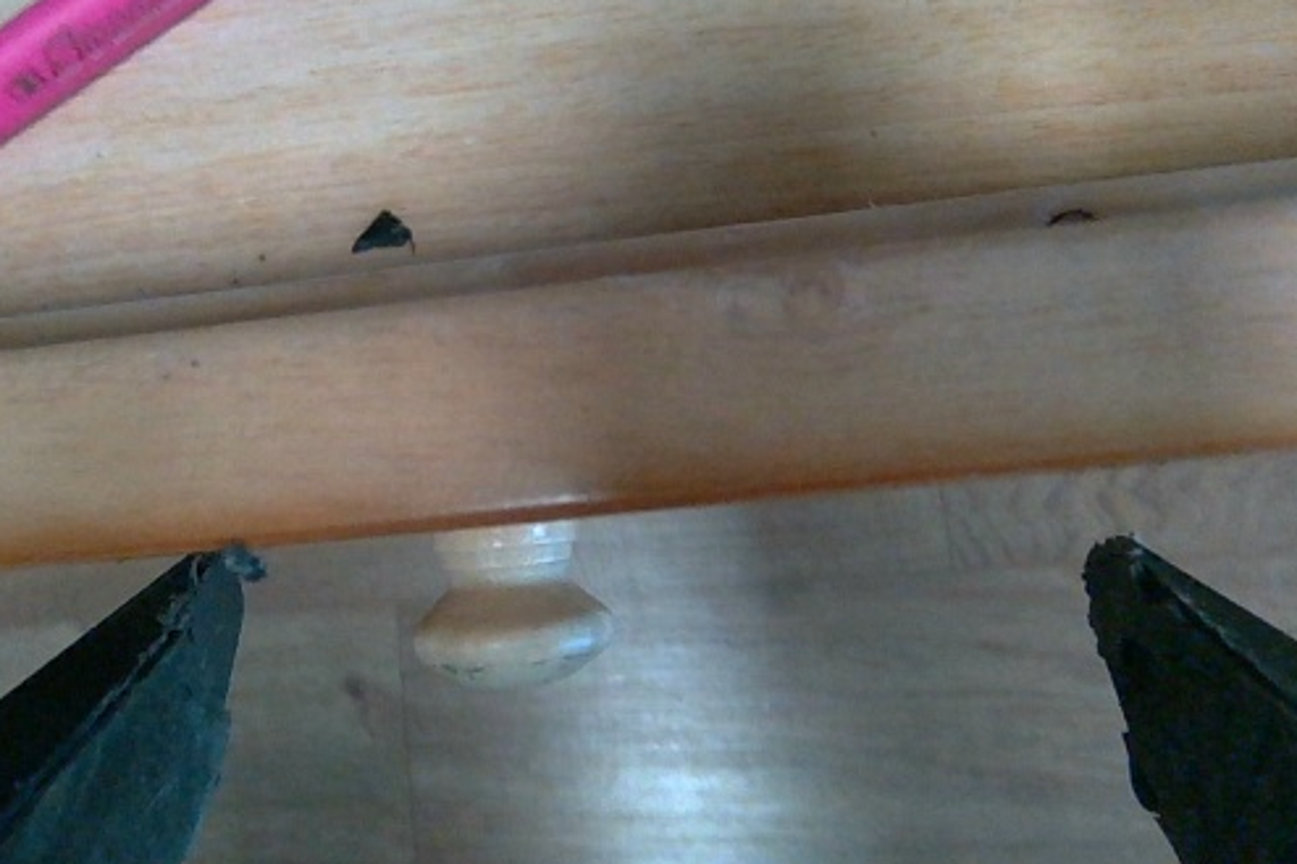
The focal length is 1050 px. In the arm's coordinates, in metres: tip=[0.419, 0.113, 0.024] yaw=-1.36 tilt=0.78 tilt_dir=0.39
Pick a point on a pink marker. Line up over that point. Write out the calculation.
Pink marker: pixel (74, 24)
Where the gripper would land: (719, 580)
Error right in the picture ≈ -0.105 m
Error up in the picture ≈ 0.092 m
Picture right, in the arm's axes = (cos(yaw), sin(yaw)) = (cos(-1.36), sin(-1.36)) = (0.209, -0.978)
Picture up, in the arm's axes = (-sin(yaw), cos(yaw)) = (0.978, 0.209)
Move = error right · picture right + error up · picture up = -0.105 · (0.209, -0.978) + 0.092 · (0.978, 0.209) = (0.068, 0.122) m
Target = tip + move = (0.419, 0.113) + (0.068, 0.122) = (0.487, 0.235) m
Distance to move = √(0.068² + 0.122²) = 0.140 m
Lined up before the move (within 0.02 m)? 0.140 ≥ 0.02, so no
